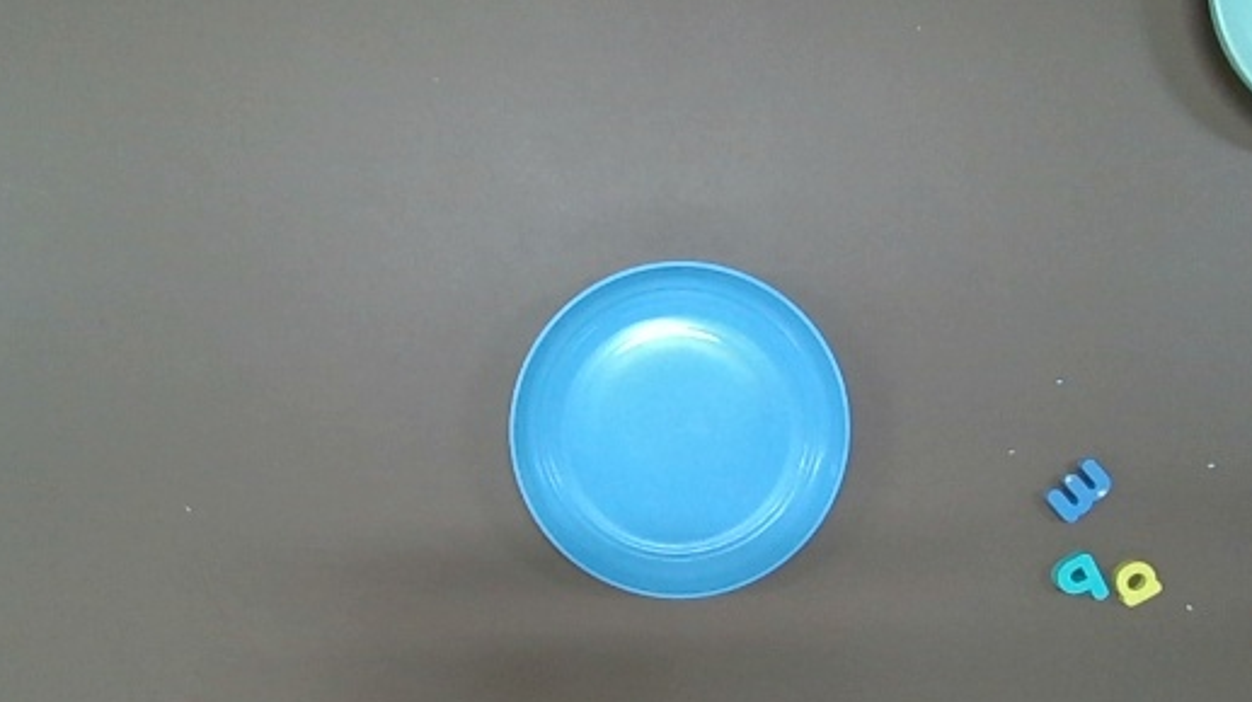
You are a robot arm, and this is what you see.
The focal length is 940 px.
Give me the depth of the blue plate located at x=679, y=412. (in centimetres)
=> 56.2
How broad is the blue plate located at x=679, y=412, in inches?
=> 7.7
